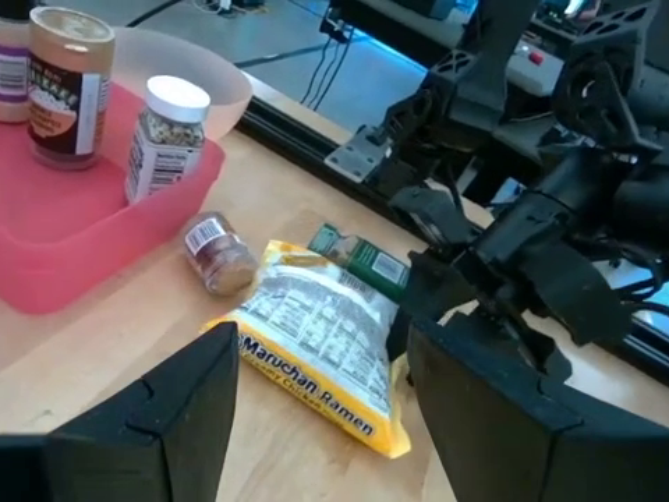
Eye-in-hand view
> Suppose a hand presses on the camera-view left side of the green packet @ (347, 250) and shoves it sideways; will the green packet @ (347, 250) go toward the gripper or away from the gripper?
Away from the gripper.
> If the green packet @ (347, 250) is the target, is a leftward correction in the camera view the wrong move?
Yes.
